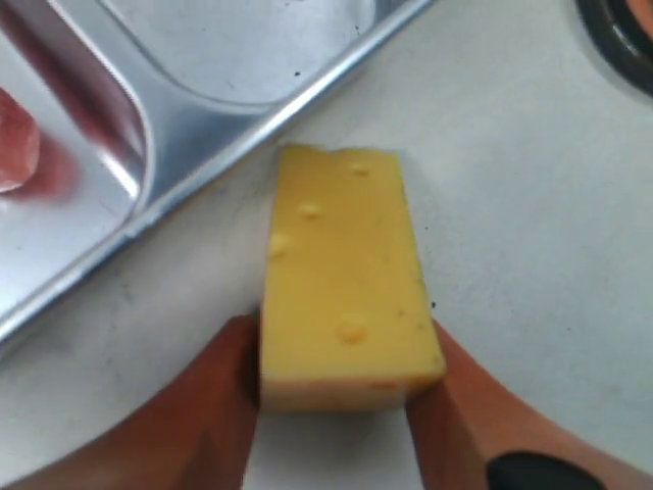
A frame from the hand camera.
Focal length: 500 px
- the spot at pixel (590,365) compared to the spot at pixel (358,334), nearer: the spot at pixel (358,334)
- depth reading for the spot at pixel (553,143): 5.9 in
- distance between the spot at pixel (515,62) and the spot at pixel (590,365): 3.5 in
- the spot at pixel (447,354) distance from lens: 3.8 in
